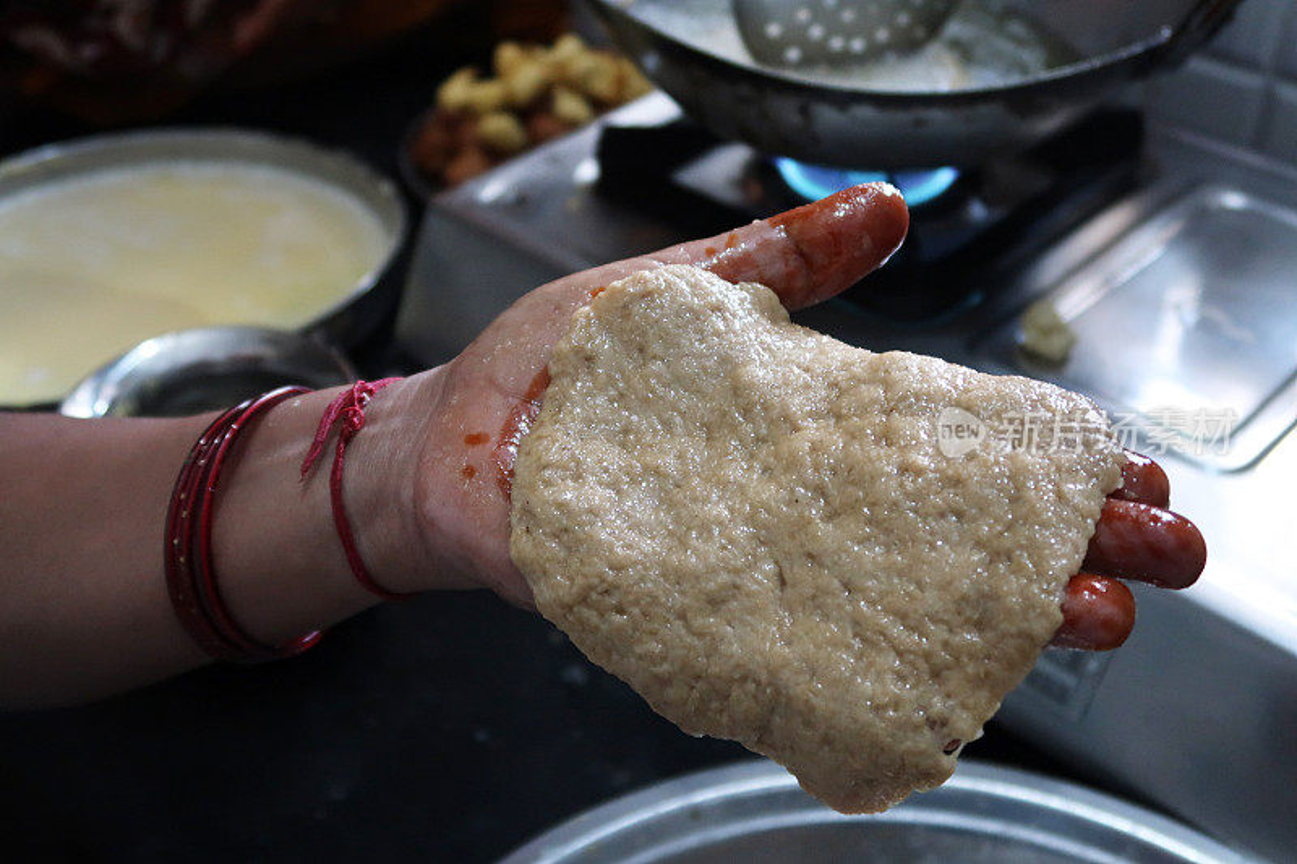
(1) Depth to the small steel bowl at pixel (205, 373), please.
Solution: 0.52 m, roughly.
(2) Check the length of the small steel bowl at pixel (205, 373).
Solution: I'd say 0.09 m.
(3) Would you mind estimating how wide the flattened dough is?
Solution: About 0.13 m, judging by the image.
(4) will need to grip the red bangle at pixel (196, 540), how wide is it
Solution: 0.06 m, roughly.
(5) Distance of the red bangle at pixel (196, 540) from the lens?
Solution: It's 0.42 m away.
